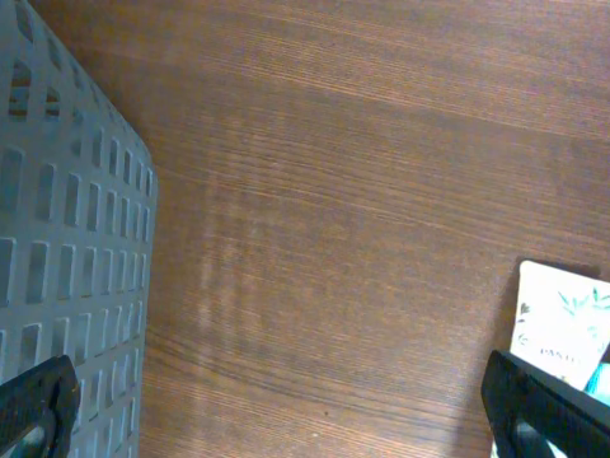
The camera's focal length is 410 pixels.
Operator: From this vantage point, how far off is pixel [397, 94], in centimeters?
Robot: 37.8 centimeters.
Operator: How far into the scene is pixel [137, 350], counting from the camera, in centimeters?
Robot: 34.0 centimeters.
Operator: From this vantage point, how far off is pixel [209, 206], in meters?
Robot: 0.373 meters.
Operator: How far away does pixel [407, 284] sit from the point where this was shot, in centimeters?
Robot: 35.8 centimeters.
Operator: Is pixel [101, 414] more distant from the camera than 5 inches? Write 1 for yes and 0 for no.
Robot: 1
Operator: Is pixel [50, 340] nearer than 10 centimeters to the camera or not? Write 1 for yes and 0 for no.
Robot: 0
